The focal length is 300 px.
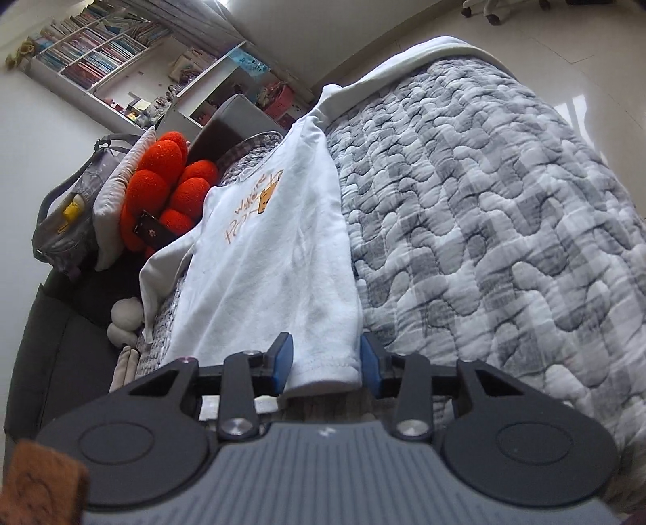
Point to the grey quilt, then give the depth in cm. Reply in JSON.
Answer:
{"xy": [505, 210], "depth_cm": 13.5}

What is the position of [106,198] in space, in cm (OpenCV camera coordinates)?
(-59.3, -18.7, 64.4)

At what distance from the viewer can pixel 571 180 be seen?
11.5cm

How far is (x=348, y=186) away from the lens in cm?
25.8

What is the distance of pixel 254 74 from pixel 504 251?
1940 mm

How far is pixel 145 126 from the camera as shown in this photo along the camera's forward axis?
128.6 centimetres

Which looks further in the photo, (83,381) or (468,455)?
(83,381)

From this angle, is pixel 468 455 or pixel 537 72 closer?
pixel 468 455

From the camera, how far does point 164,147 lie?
2.243 feet

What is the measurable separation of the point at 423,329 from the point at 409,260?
44 mm

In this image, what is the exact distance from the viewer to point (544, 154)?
13.1 cm

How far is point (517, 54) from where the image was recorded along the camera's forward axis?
72.5cm

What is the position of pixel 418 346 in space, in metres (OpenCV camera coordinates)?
(0.046, 0.039, 0.139)

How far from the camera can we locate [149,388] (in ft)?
0.23

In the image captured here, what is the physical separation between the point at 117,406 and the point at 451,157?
21.5 cm

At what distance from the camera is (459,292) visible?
0.449 feet

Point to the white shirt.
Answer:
(274, 258)

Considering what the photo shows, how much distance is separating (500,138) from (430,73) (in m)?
0.16

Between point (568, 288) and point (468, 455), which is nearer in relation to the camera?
point (468, 455)
